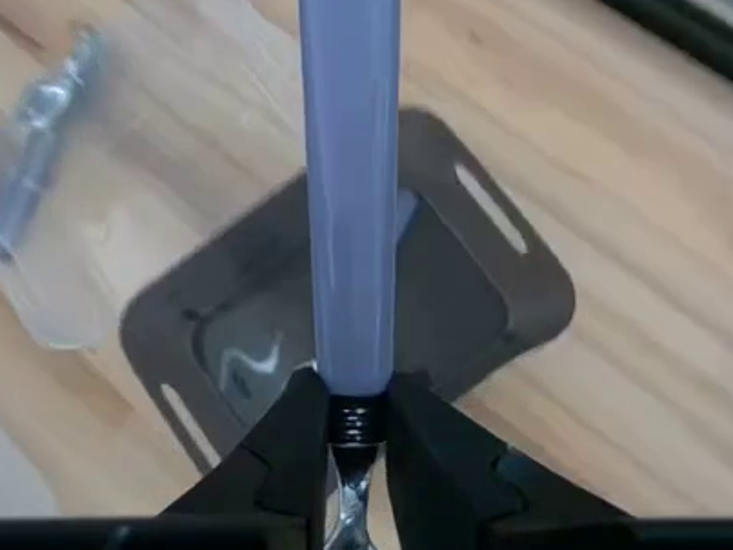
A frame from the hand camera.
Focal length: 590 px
How far does the pale bluish handle at x=348, y=181 lie from the point of view of this shot, in centimeters? A rough figure will do. Number only.

9

